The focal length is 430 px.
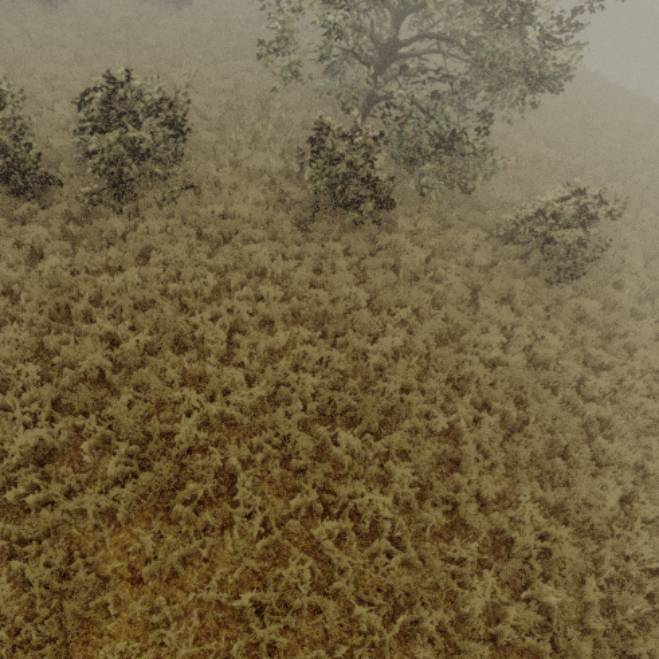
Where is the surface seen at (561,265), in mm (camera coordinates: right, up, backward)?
(5896, 1678, -11435)

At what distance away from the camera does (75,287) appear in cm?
863

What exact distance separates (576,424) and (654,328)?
16.8 ft

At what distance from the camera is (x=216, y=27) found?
21.0 metres

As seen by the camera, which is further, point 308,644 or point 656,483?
point 656,483

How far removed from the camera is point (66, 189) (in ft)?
33.4

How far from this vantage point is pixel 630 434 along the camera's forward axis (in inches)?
342

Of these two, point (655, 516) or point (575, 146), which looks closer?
point (655, 516)

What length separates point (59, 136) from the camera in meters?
11.4

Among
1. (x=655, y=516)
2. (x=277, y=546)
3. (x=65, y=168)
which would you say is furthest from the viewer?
(x=65, y=168)

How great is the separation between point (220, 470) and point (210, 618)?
78.1 inches

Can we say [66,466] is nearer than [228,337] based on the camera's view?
Yes

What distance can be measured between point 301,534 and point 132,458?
2.91 meters

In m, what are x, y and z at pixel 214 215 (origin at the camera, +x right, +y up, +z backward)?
(-2.98, 2.93, -10.69)

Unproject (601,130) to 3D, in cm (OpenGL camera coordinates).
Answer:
(1224, 904, -2009)

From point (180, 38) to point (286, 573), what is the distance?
2232 centimetres

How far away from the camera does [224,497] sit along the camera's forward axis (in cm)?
666

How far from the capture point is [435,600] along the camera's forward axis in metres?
6.43

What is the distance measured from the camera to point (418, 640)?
592cm

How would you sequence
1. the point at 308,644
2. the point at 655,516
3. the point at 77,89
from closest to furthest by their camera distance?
the point at 308,644 < the point at 655,516 < the point at 77,89

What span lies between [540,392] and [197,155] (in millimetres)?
11277

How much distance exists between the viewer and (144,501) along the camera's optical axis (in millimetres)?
6162

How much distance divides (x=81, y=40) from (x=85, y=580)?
19.8 m
